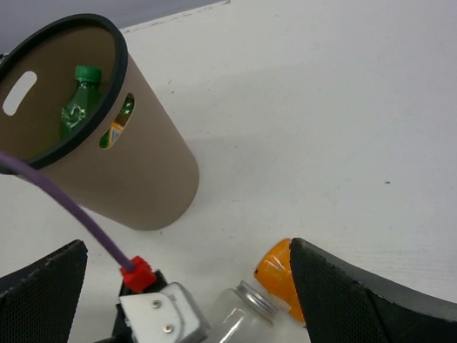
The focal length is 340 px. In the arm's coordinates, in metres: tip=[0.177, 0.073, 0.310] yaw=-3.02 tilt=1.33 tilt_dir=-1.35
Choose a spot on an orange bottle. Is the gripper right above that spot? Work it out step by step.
Orange bottle: at (272, 272)
Spot straight below the gripper: (288, 309)
Error right in the picture ≈ -0.008 m
Error up in the picture ≈ 0.035 m
Picture right, in the arm's axes = (cos(yaw), sin(yaw)) = (cos(-3.02), sin(-3.02)) = (-0.993, -0.121)
Picture up, in the arm's axes = (-sin(yaw), cos(yaw)) = (0.121, -0.993)
Move = error right × picture right + error up × picture up = -0.008 × (-0.993, -0.121) + 0.035 × (0.121, -0.993) = (0.012, -0.034) m
Goal = tip + move = (0.177, 0.073) + (0.012, -0.034) = (0.189, 0.039) m
Distance to move = √(0.012² + (-0.034)²) = 0.036 m
Lined up (within 0.02 m)? 0.036 ≥ 0.02, so no
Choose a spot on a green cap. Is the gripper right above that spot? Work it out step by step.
Green cap: at (86, 74)
Spot straight below the gripper: (288, 309)
Error right in the picture ≈ -0.174 m
Error up in the picture ≈ 0.254 m
Picture right, in the arm's axes = (cos(yaw), sin(yaw)) = (cos(-3.02), sin(-3.02)) = (-0.993, -0.121)
Picture up, in the arm's axes = (-sin(yaw), cos(yaw)) = (0.121, -0.993)
Move = error right × picture right + error up × picture up = -0.174 × (-0.993, -0.121) + 0.254 × (0.121, -0.993) = (0.204, -0.231) m
Goal = tip + move = (0.177, 0.073) + (0.204, -0.231) = (0.381, -0.158) m
Distance to move = √(0.204² + (-0.231)²) = 0.308 m
Lined up (within 0.02 m)? 0.308 ≥ 0.02, so no
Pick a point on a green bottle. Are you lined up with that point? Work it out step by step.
Green bottle: at (86, 96)
Spot straight below the gripper: (288, 309)
Error right in the picture ≈ -0.180 m
Error up in the picture ≈ 0.232 m
Picture right, in the arm's axes = (cos(yaw), sin(yaw)) = (cos(-3.02), sin(-3.02)) = (-0.993, -0.121)
Picture up, in the arm's axes = (-sin(yaw), cos(yaw)) = (0.121, -0.993)
Move = error right × picture right + error up × picture up = -0.180 × (-0.993, -0.121) + 0.232 × (0.121, -0.993) = (0.207, -0.209) m
Goal = tip + move = (0.177, 0.073) + (0.207, -0.209) = (0.384, -0.136) m
Distance to move = √(0.207² + (-0.209)²) = 0.294 m
Lined up (within 0.02 m)? 0.294 ≥ 0.02, so no
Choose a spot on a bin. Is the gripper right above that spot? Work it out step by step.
Bin: at (138, 183)
Spot straight below the gripper: (288, 309)
Error right in the picture ≈ -0.137 m
Error up in the picture ≈ 0.135 m
Picture right, in the arm's axes = (cos(yaw), sin(yaw)) = (cos(-3.02), sin(-3.02)) = (-0.993, -0.121)
Picture up, in the arm's axes = (-sin(yaw), cos(yaw)) = (0.121, -0.993)
Move = error right × picture right + error up × picture up = -0.137 × (-0.993, -0.121) + 0.135 × (0.121, -0.993) = (0.152, -0.117) m
Goal = tip + move = (0.177, 0.073) + (0.152, -0.117) = (0.329, -0.044) m
Distance to move = √(0.152² + (-0.117)²) = 0.192 m
Lined up (within 0.02 m)? 0.192 ≥ 0.02, so no
